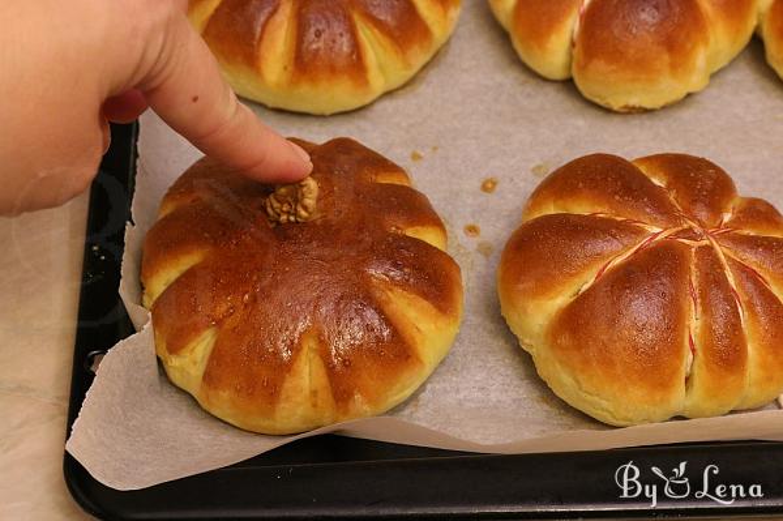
Query: Is the width of the walnut piece at (292, 201) above 1 centimeter?
Result: yep
Query: How much jaw opening does the baked bun at (300, 290) require (cm)? A rough figure will do.
Result: approx. 11 centimeters
Query: For this image, determine the depth of the baked bun at (300, 290). Use cm. A rough figure will do.
Result: approx. 52 centimeters
